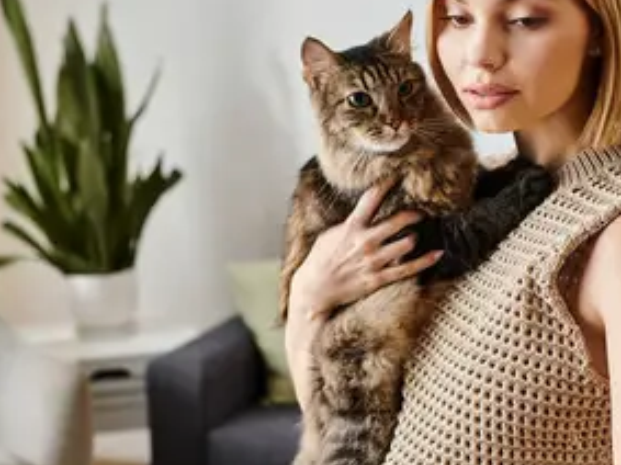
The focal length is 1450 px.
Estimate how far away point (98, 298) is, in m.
3.61
